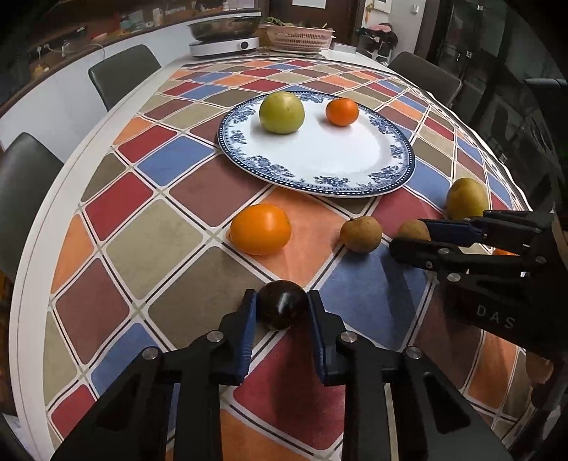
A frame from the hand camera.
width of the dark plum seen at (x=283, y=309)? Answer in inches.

My estimate is 1.0 inches.

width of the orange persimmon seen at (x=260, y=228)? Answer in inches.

My estimate is 1.4 inches.

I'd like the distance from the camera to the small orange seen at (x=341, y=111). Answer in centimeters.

Close to 21.5 centimeters.

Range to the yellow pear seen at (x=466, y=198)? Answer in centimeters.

Approximately 14.0 centimeters.

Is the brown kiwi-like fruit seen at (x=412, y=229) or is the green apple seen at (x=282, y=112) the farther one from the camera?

The green apple is further away.

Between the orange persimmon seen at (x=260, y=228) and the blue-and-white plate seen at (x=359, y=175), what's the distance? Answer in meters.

Straight line: 0.112 meters.

